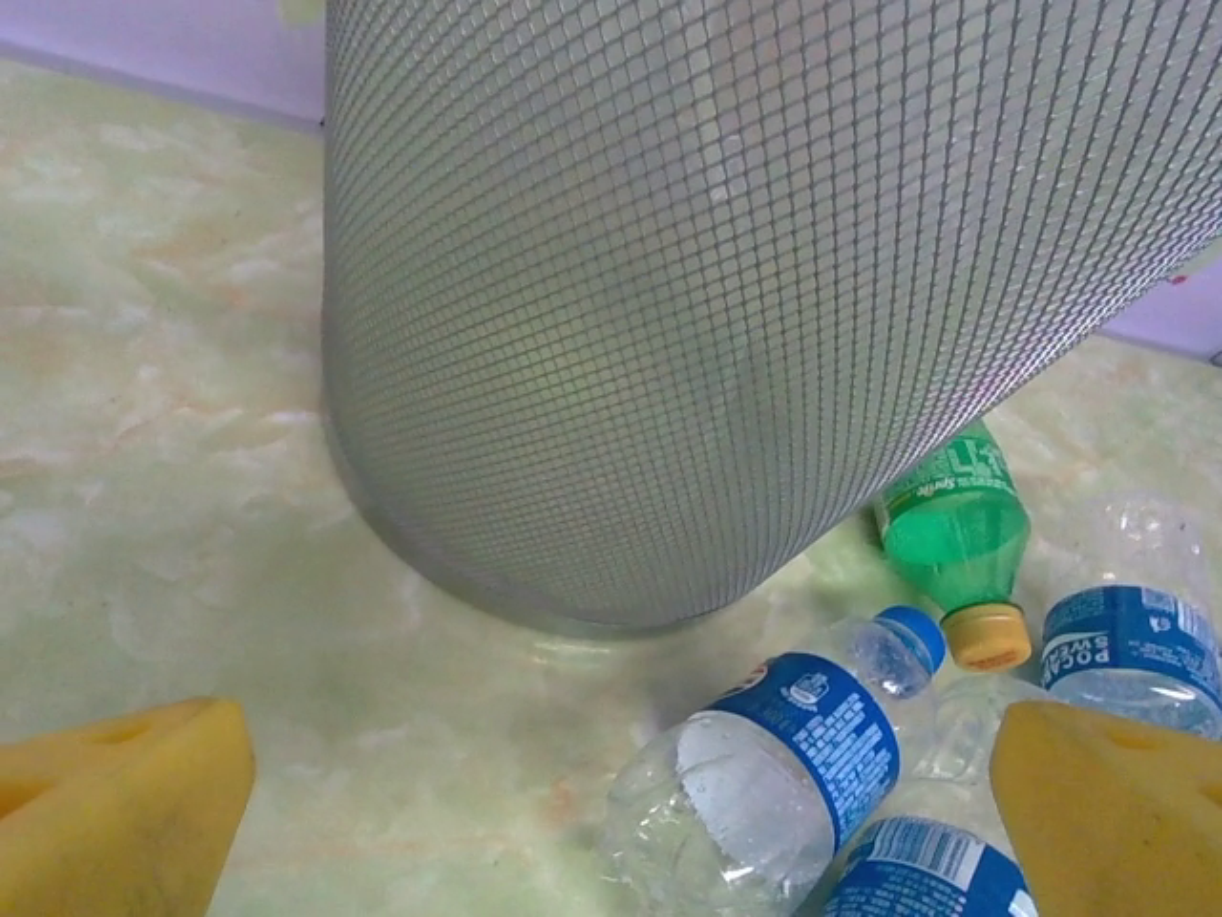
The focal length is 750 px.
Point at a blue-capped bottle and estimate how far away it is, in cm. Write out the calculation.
Location: (736, 807)
Edge pixels: (732, 690), (840, 847)
Apparent size = √((840 − 732)² + (847 − 690)²) = 191 px
Physical size ≈ 5.3 cm
Depth = focal length × physical size / apparent size = 750 × 5.3 / 191 = 20.8 cm
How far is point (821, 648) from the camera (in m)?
0.252
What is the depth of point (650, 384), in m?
0.168
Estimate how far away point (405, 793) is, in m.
0.223
